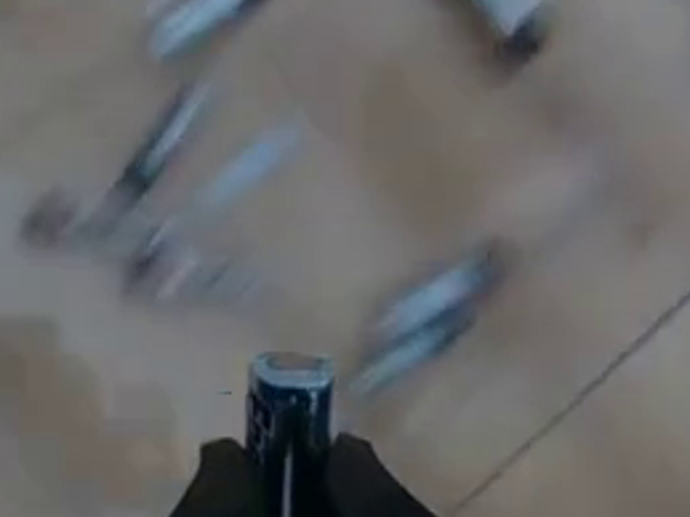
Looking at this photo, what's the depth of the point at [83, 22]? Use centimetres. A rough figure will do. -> It's roughly 28 centimetres from the lens.
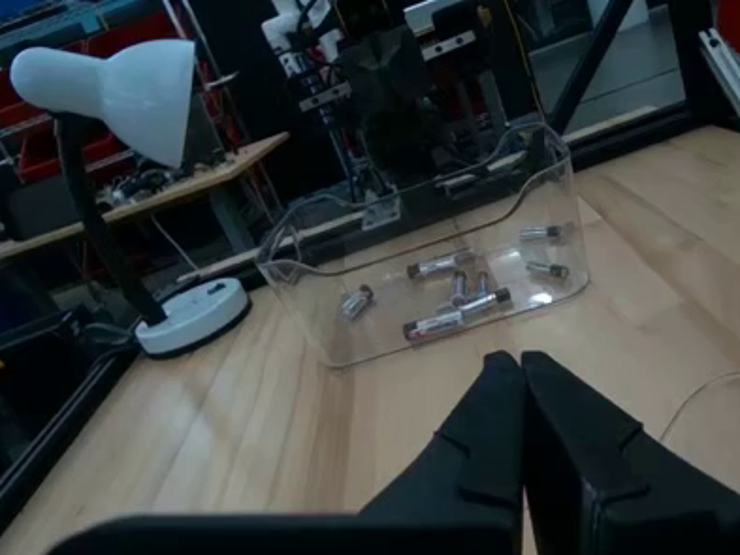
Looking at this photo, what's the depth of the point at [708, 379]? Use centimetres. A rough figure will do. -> It's roughly 32 centimetres from the lens.
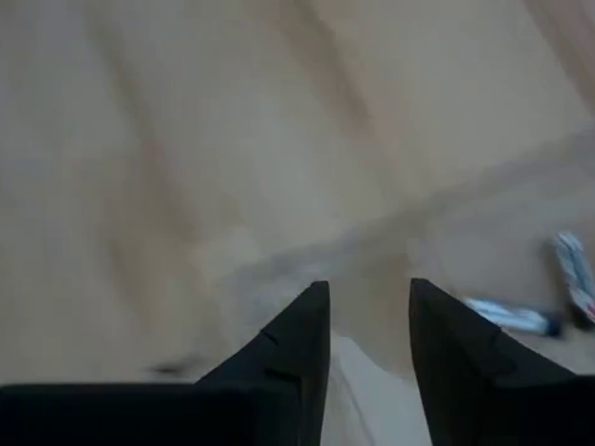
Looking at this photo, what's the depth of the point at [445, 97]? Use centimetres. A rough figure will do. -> It's roughly 23 centimetres from the lens.
